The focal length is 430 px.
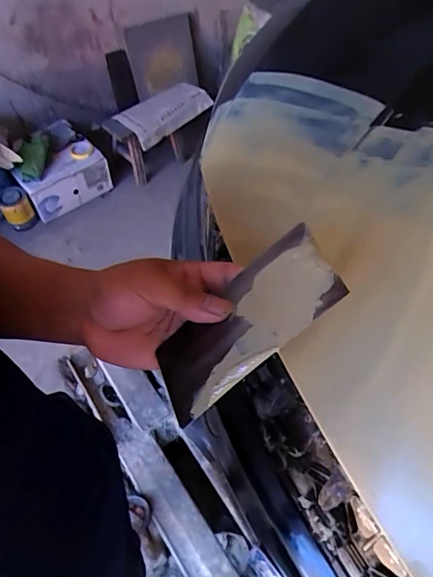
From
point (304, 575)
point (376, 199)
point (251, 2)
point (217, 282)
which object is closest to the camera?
point (217, 282)

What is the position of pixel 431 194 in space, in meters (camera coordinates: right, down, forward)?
(0.193, -0.085, 0.392)

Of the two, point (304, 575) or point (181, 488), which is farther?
point (181, 488)

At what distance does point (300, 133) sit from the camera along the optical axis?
0.468 meters

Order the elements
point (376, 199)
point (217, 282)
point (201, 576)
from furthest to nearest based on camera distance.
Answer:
1. point (201, 576)
2. point (376, 199)
3. point (217, 282)

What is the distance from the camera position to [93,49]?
1.624 meters

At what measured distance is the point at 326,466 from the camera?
43.9 cm

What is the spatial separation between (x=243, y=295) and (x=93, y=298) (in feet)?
0.338

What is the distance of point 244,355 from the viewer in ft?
0.850

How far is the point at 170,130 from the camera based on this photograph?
1.644m

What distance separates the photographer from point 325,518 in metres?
0.465

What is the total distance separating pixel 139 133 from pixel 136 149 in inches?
2.49

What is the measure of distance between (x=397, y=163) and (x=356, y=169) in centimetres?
3.7

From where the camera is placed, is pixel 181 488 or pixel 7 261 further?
pixel 181 488

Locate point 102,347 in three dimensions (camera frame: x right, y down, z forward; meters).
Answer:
(-0.082, 0.042, 0.311)

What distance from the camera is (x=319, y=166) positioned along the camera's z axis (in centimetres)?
43.9

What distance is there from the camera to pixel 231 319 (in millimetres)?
285

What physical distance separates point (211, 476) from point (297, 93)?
3.531 feet

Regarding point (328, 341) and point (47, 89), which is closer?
point (328, 341)

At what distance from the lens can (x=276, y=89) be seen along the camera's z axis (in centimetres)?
51.2

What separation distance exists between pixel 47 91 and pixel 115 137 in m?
0.321

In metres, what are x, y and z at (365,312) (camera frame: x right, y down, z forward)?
(0.122, 0.020, 0.357)

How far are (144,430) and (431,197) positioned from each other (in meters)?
1.099
